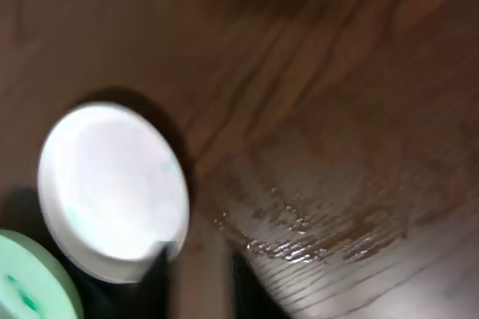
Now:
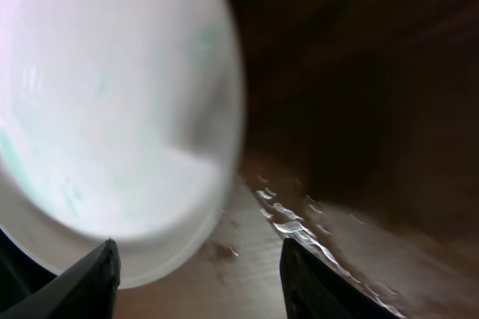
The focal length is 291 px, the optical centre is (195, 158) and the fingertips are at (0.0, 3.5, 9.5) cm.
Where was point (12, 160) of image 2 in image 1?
[76, 222]
